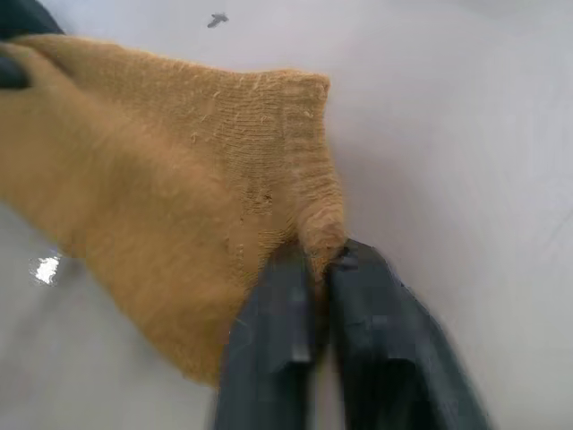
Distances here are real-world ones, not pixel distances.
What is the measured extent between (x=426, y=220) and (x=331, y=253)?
38mm

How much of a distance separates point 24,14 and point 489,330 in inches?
7.92

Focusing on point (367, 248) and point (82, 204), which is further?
point (82, 204)

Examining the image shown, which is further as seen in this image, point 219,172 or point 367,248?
point 219,172

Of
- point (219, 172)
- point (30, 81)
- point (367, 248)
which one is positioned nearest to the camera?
point (367, 248)

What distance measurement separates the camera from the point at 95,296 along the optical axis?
107mm

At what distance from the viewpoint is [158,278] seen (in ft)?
0.305

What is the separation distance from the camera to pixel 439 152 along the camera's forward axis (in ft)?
0.363

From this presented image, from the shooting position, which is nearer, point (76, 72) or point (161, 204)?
point (161, 204)

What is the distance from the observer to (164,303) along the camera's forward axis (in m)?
0.090

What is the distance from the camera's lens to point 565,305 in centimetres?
9.1

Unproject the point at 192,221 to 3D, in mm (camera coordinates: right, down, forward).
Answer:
(-24, 2, 96)

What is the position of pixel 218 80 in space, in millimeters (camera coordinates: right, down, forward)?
(-19, -41, 108)

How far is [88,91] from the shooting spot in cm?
12.4

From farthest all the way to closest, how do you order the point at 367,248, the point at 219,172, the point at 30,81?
1. the point at 30,81
2. the point at 219,172
3. the point at 367,248

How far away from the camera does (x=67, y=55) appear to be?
0.418ft

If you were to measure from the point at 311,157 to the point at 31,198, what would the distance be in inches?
3.56

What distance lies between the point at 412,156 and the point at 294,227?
0.155ft

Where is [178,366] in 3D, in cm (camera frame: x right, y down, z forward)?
(-2.5, 3.8, 8.7)

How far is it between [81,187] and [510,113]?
0.138m

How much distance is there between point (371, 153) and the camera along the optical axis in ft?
0.357

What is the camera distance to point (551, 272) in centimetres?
9.4

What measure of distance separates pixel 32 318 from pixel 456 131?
14.8 cm
